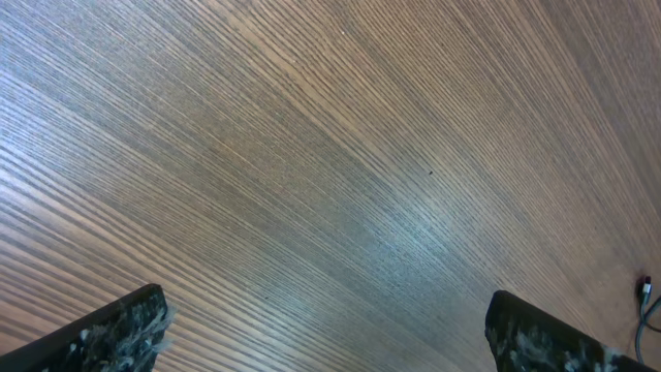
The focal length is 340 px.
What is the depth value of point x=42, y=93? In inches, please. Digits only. 6.9
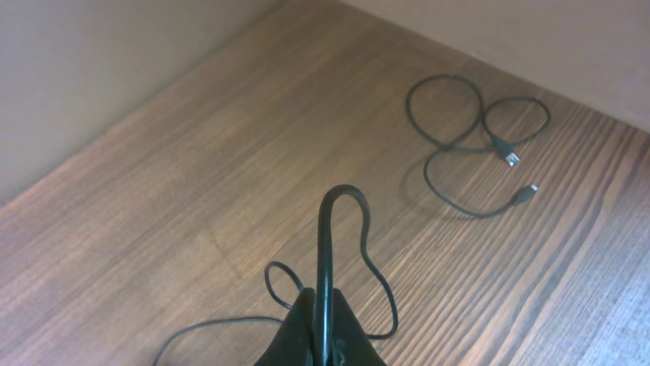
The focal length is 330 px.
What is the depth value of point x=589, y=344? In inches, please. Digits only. 12.7
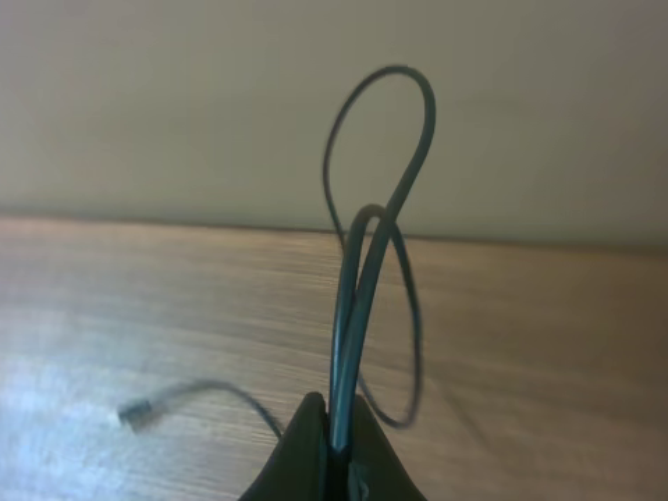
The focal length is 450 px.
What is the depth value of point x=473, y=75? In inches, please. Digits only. 10.3
